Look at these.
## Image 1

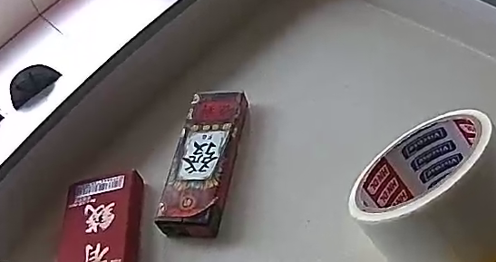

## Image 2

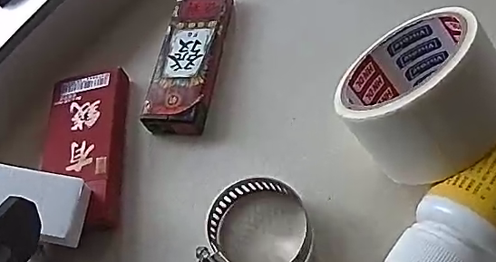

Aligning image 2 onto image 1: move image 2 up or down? Down.
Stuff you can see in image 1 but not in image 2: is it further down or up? Up.
